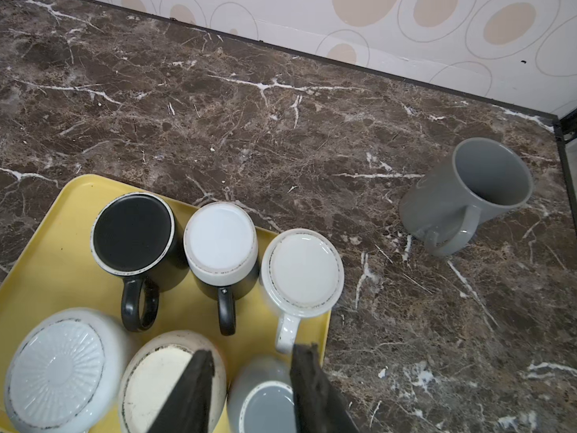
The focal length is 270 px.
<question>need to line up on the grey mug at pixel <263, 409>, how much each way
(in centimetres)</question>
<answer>right by 1.0 centimetres and down by 12.7 centimetres</answer>
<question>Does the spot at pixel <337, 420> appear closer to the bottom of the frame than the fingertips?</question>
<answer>yes</answer>
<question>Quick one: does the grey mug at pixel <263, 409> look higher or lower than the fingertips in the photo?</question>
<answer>lower</answer>
